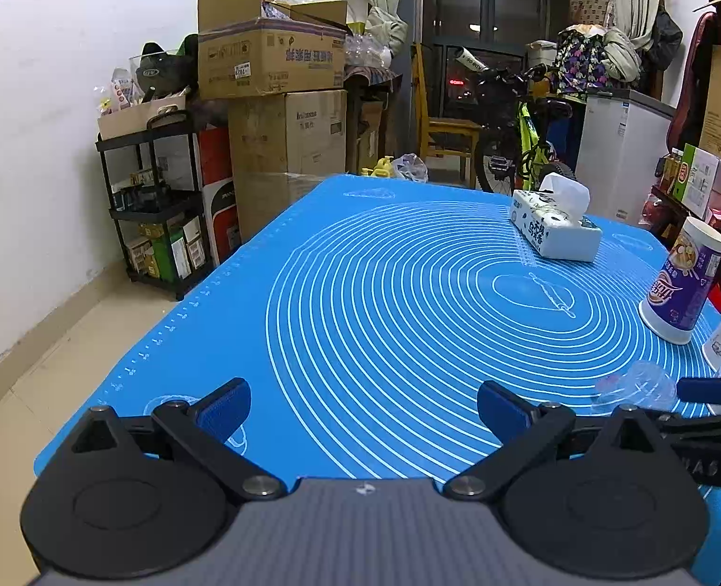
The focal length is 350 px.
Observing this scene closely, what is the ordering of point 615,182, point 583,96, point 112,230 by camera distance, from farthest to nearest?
point 583,96 > point 615,182 > point 112,230

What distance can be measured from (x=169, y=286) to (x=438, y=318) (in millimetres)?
1048

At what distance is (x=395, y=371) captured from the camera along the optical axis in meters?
0.255

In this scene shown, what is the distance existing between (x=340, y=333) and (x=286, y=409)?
0.283 feet

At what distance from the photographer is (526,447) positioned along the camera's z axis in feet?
0.230

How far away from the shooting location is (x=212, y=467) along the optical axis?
0.208 feet

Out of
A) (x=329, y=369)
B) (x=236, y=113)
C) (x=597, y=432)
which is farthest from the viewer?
(x=236, y=113)

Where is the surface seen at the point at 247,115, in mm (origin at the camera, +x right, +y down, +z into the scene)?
(-350, -550, 956)

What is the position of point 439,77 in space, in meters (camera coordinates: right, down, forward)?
(0.670, -1.866, 2.586)

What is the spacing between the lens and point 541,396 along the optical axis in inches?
9.05

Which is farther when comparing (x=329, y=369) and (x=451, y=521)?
(x=329, y=369)

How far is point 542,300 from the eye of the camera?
0.335m

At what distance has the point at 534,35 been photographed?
2.137 meters

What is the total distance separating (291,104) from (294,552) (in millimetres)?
1067

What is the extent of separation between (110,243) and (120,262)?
3.52 inches

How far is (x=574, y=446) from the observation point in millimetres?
80

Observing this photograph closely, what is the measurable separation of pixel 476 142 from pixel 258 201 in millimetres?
1381

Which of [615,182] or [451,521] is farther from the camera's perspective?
[615,182]

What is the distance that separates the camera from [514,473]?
0.061 m

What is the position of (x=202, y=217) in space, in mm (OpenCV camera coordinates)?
(-539, -260, 1104)

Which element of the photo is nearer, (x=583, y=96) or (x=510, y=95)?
(x=510, y=95)

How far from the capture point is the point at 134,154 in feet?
3.360

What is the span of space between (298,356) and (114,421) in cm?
19.4
